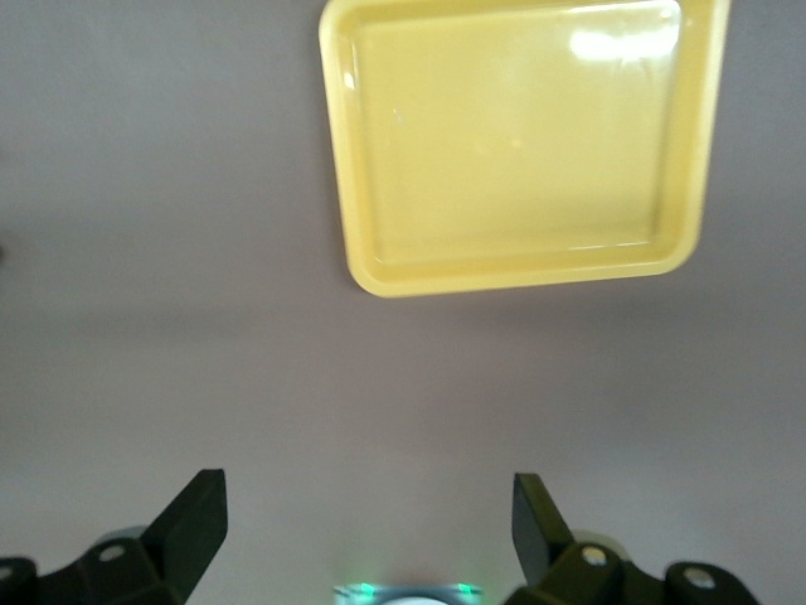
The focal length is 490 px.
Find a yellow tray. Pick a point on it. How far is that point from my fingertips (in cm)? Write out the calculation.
Where the fingertips would meet: at (374, 482), depth ≈ 16.4 cm
Yellow tray: at (516, 140), depth ≈ 45.3 cm
Forward = object depth − fingertip depth = 45.3 − 16.4 = 28.9 cm
Right of the fingertips ≈ 11.4 cm
Down from the fingertips ≈ -21.3 cm
Total distance = √(forward² + right² + down²) = √(28.9² + 11.4² + (-21.3)²) = 37.7 cm
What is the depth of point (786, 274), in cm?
50.2
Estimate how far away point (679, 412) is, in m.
0.56
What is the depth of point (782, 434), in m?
0.57
